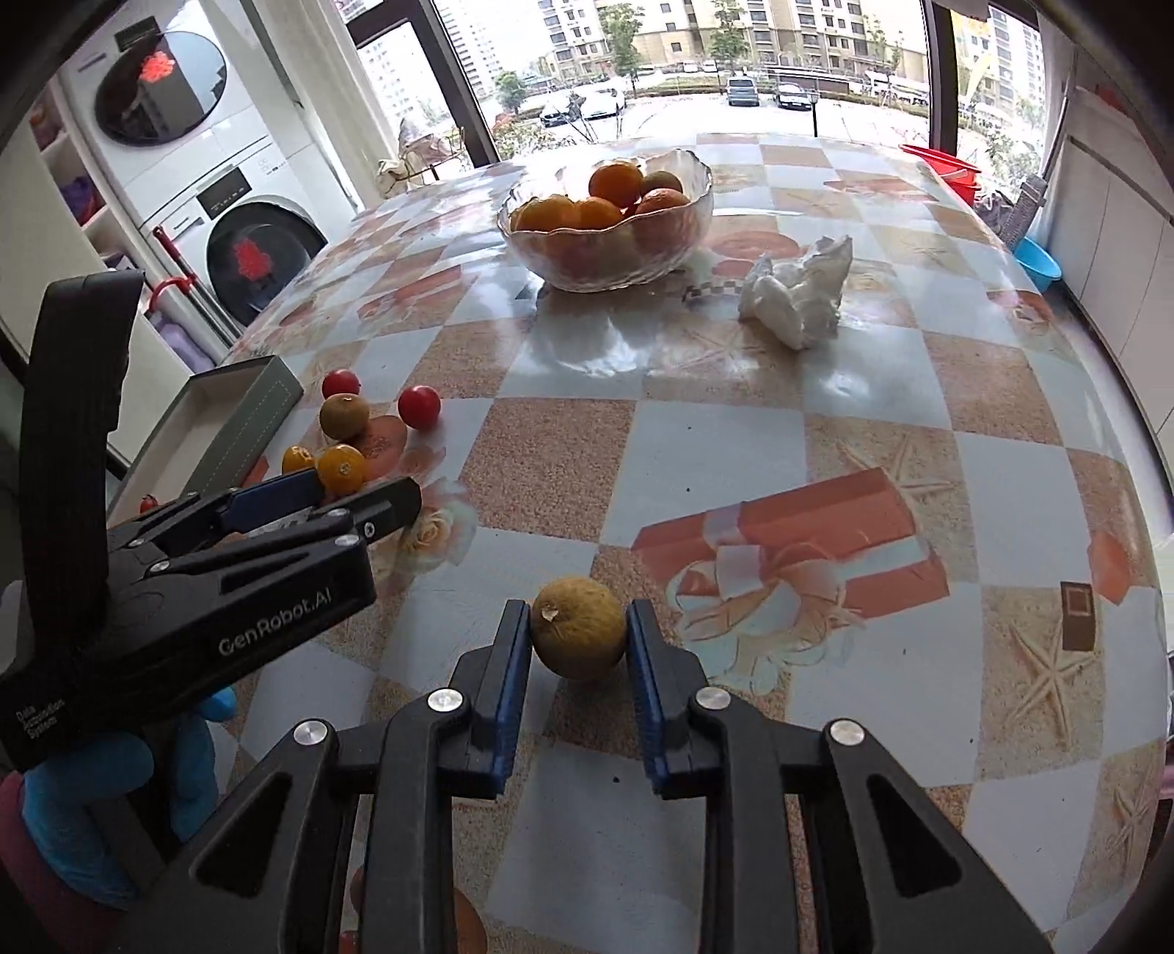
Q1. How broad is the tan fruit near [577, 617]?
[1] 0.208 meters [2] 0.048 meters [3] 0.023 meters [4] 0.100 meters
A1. 3

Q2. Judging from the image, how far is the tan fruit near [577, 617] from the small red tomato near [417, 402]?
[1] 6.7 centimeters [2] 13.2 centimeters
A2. 2

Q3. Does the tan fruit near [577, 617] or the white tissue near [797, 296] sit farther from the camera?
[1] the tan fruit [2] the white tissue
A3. 2

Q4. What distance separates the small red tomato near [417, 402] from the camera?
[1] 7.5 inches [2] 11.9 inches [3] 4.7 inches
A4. 1

